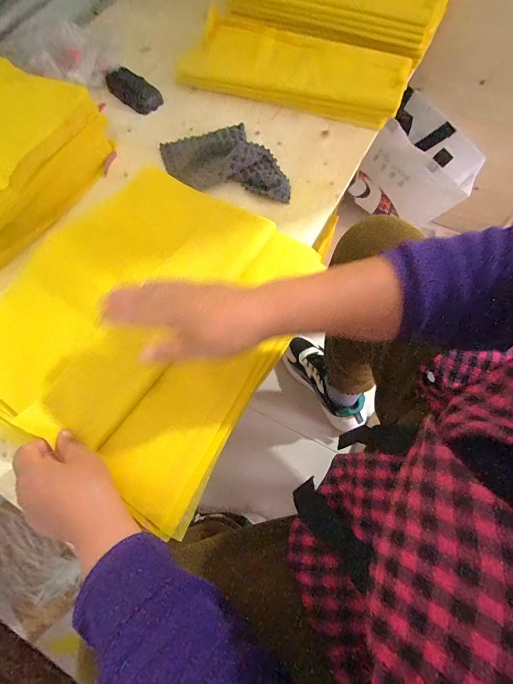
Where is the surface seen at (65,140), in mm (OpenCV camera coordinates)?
(-269, -285, 468)

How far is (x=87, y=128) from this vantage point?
0.488 meters

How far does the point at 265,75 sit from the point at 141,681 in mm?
765

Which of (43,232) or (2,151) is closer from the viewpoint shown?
(2,151)

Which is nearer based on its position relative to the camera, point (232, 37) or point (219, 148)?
point (219, 148)

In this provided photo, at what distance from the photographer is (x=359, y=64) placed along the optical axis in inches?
22.17

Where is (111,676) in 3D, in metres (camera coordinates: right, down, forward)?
(-0.098, 0.227, 0.225)

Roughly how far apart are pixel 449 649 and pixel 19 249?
0.610 m

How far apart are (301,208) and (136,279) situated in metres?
0.262

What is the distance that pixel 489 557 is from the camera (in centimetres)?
15.5

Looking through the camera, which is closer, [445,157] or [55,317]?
[55,317]

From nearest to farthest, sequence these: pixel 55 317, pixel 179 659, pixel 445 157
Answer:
pixel 179 659, pixel 55 317, pixel 445 157

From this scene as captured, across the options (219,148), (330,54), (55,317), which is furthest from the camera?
(330,54)

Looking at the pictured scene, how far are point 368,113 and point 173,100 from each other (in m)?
0.336

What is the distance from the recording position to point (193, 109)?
57.1 centimetres

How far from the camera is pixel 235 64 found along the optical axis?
0.573m

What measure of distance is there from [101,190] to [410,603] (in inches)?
23.34

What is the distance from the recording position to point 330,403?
0.714 metres

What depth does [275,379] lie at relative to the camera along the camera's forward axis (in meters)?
0.814

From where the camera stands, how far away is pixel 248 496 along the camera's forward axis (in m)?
0.725

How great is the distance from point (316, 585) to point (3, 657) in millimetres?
691

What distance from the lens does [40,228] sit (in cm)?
49.6

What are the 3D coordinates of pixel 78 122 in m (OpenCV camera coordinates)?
(-0.253, -0.313, 0.472)
